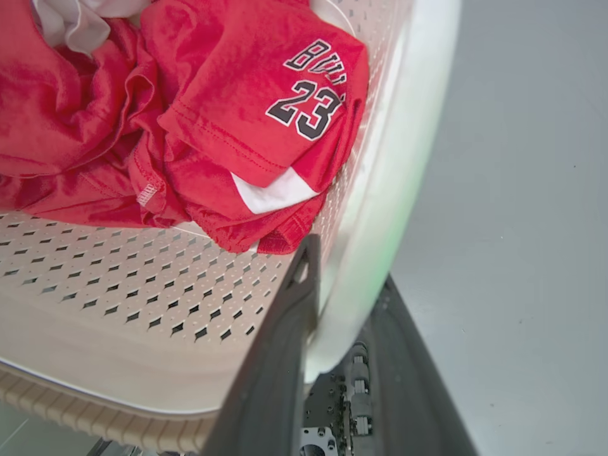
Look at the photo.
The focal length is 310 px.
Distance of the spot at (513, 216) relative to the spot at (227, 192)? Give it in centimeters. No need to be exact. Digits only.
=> 36
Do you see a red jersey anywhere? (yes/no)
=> Yes
